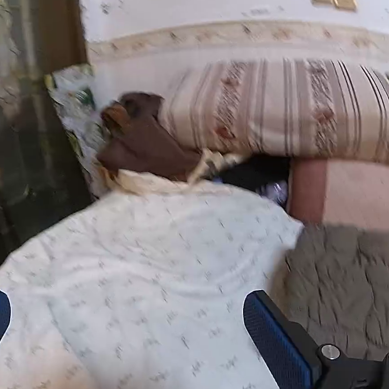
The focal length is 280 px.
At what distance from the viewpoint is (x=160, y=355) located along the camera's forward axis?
33.5 centimetres

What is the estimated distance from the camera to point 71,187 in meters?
1.071

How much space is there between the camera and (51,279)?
0.455 m

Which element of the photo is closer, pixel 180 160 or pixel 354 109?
pixel 354 109

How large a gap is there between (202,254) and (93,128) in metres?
0.696

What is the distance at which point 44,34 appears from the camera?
0.794 meters

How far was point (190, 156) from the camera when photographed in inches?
30.48

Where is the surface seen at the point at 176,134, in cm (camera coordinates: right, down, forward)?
(-5.0, -17.9, 81.6)

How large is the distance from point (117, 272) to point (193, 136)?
46.1 centimetres

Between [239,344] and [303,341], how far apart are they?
33.4 cm

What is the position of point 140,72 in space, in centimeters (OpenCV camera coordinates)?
(-20.0, -50.5, 105.1)

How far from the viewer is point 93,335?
14.00 inches

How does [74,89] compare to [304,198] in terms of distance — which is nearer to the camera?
[304,198]

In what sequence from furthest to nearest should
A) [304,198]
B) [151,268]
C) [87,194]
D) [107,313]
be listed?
[87,194]
[304,198]
[151,268]
[107,313]

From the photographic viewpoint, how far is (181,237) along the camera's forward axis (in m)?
0.628

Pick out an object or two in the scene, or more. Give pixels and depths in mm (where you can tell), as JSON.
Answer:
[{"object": "brown cloth", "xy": [139, 136], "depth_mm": 823}, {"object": "striped bolster pillow", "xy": [286, 114], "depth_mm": 685}, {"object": "white sheet", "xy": [129, 279], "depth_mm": 485}, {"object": "garment", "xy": [385, 292]}]

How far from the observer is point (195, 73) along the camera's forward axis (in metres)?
0.878

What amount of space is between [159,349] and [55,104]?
2.905 feet
